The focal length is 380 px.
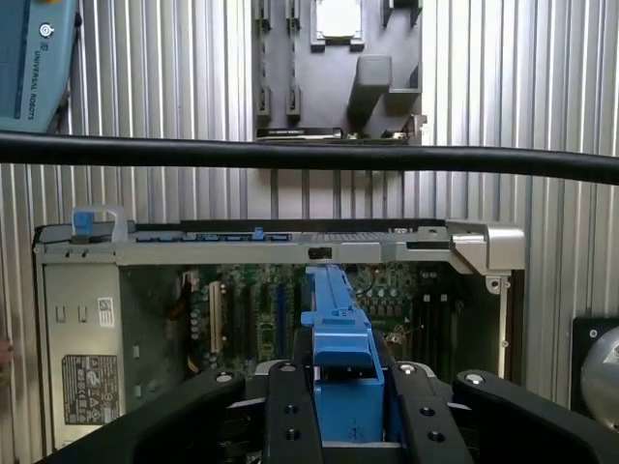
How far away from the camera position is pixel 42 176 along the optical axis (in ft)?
1.607

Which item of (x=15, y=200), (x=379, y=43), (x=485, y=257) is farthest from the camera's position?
(x=15, y=200)

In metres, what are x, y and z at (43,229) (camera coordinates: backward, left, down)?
(-0.329, 0.233, -0.006)

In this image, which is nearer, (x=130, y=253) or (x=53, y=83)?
(x=130, y=253)

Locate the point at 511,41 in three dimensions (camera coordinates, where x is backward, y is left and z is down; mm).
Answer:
(-461, -247, -239)

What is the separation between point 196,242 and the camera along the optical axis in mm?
332

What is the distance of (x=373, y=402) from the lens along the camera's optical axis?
10.9 cm

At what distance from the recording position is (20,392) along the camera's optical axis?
51.7 cm

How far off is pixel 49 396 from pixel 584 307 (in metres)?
0.602

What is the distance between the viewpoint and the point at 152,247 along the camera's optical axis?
12.53 inches

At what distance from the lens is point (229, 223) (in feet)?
1.549

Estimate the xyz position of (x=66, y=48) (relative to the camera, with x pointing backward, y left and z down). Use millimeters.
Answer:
(-445, 288, -222)

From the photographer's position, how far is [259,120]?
460 millimetres

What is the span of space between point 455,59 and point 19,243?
608mm

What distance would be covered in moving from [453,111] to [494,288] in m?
0.251

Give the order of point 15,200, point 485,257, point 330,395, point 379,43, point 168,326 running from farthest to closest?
point 15,200 > point 379,43 > point 168,326 > point 485,257 > point 330,395

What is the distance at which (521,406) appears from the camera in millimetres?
89

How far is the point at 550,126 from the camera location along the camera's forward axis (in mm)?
466

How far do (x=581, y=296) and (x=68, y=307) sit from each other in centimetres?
57.8

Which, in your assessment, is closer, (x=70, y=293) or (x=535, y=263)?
(x=70, y=293)

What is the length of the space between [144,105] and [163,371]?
1.057ft

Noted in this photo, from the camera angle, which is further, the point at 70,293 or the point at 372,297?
the point at 372,297
